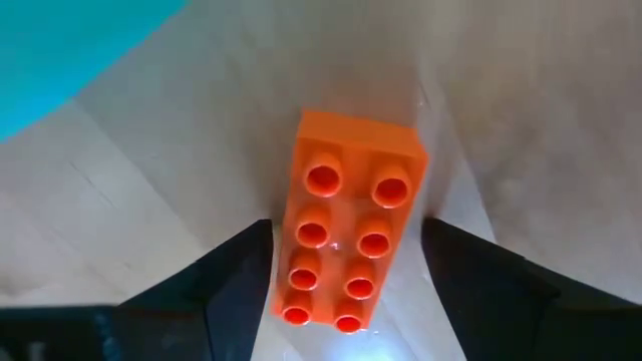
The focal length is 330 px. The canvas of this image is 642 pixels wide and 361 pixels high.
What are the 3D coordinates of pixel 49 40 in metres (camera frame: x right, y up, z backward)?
(-0.070, 0.037, -0.084)

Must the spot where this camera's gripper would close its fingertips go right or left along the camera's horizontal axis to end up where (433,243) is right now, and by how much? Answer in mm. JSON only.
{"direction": "right", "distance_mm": 25}

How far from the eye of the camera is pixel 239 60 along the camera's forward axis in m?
0.084

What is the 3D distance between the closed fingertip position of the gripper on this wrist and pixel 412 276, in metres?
0.030

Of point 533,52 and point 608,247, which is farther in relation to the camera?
point 608,247

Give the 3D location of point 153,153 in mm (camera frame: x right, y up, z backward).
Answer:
(-51, 8, -99)

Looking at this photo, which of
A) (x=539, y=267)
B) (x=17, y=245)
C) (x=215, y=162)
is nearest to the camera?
(x=539, y=267)

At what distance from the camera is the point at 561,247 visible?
0.107 m

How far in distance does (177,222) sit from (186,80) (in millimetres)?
50

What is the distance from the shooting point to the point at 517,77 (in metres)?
0.081

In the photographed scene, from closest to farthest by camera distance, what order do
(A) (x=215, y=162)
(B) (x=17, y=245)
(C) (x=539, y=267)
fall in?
(C) (x=539, y=267), (A) (x=215, y=162), (B) (x=17, y=245)

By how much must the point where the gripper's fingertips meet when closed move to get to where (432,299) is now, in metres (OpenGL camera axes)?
(0.033, -0.026, -0.014)

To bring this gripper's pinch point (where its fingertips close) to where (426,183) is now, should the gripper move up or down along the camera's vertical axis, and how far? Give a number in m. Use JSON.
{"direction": "up", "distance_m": 0.018}

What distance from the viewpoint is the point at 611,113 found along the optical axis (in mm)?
84

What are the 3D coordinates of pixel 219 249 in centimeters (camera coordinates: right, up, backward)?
(-2.5, -1.7, -8.1)

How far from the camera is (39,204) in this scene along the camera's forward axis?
0.112 metres

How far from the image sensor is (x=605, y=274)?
0.364 feet

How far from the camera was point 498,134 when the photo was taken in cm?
8.9

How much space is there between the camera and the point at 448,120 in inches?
3.47

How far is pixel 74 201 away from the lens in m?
0.111

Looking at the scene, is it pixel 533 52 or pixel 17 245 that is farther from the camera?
pixel 17 245

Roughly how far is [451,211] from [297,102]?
59 millimetres

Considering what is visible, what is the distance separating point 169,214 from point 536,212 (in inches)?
4.70

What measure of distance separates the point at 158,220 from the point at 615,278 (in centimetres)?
16.0

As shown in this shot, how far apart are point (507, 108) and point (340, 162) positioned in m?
0.048

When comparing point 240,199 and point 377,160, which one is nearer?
point 377,160

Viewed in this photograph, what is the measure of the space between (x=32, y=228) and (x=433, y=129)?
0.143 meters
